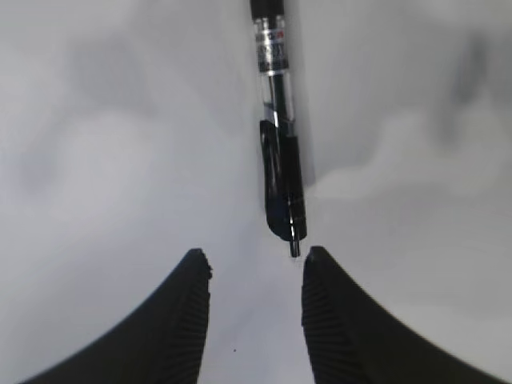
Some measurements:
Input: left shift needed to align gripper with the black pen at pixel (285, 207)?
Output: No.
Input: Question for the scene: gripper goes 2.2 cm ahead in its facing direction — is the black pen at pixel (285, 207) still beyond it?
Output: Yes.
